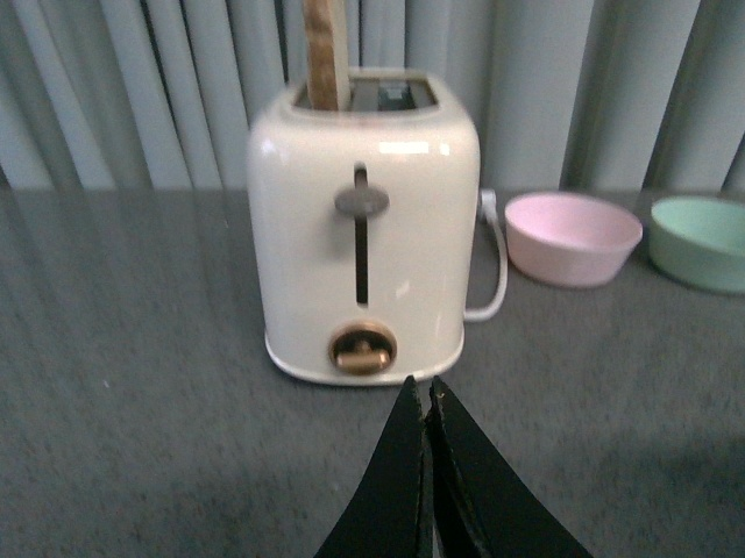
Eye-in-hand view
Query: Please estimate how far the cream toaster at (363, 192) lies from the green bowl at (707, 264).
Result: Somewhere around 34.2 centimetres.
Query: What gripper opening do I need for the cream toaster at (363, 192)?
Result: It measures about 11.7 centimetres.
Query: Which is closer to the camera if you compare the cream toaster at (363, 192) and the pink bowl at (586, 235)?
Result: Should be the cream toaster.
